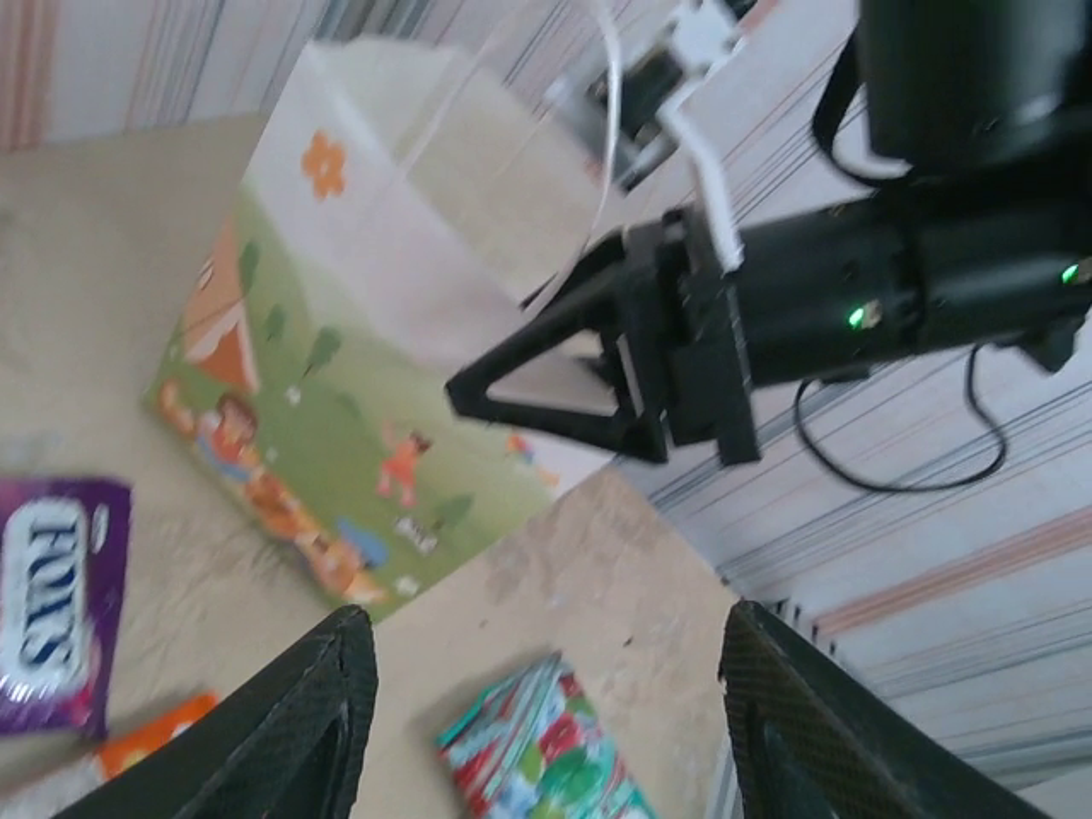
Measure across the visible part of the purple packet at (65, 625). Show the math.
Physical size ≈ 12.5 cm
Edges: (65, 478), (65, 727)
Apparent size = 727 - 478 = 249 px
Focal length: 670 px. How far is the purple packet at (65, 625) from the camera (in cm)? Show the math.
Depth = focal length · physical size / apparent size = 670 · 12.5 / 249 = 33.6 cm
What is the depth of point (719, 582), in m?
0.682
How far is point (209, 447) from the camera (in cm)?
39.1
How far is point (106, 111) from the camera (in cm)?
49.4
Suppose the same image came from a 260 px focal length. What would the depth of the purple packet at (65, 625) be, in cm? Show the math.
Depth = focal length · physical size / apparent size = 260 · 12.5 / 249 = 13.1 cm
